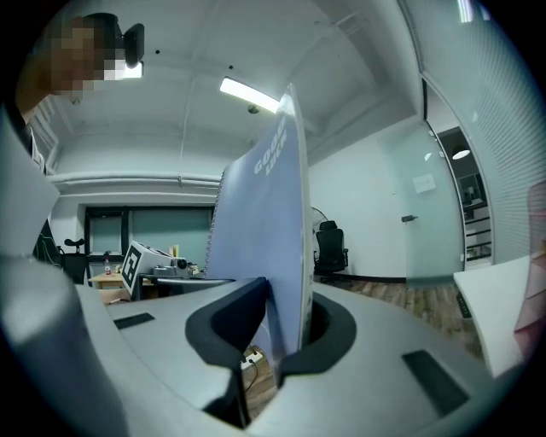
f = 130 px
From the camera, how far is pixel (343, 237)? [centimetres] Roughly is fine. Somewhere near 212 centimetres.
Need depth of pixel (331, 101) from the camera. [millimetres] Looks like 1925 millimetres.
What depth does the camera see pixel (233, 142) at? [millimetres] It's 2658 millimetres away.
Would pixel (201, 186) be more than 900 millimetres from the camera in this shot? Yes.
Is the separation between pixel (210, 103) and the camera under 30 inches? No.
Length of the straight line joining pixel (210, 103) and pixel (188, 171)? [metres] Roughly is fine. Approximately 1.30 metres.
